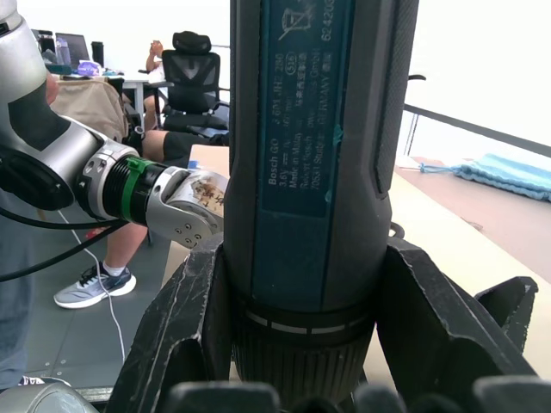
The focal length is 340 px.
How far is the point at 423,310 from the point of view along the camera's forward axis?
63mm

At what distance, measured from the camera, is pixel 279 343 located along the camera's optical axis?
76 mm

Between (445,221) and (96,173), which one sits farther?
(445,221)

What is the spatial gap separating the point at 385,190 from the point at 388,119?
14 mm

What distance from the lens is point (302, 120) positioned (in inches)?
2.38

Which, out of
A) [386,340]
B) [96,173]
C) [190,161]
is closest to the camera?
[386,340]

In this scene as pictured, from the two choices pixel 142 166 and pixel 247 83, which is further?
pixel 142 166

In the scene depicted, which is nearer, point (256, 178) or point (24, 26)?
point (256, 178)

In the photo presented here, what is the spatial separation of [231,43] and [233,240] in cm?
3.9

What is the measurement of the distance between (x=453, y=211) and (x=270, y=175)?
0.524 metres

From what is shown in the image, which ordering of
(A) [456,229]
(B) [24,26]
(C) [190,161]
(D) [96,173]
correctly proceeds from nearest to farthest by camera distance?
(B) [24,26] → (D) [96,173] → (A) [456,229] → (C) [190,161]

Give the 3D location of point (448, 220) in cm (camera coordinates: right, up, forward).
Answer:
(23.7, -2.0, 47.0)

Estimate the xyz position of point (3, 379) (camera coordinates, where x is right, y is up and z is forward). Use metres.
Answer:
(-0.633, -0.398, 0.772)

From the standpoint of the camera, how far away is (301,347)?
0.246ft

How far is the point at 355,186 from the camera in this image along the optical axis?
0.206 ft

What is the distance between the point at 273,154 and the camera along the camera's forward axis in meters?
0.063

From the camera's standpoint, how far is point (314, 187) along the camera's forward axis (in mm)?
63

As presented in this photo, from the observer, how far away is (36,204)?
257mm

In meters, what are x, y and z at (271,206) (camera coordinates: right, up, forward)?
(-0.001, 0.000, 0.066)

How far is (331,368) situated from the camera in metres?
0.078

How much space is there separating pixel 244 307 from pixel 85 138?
0.257 m

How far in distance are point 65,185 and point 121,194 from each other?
4.1 centimetres

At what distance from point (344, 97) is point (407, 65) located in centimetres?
1.4
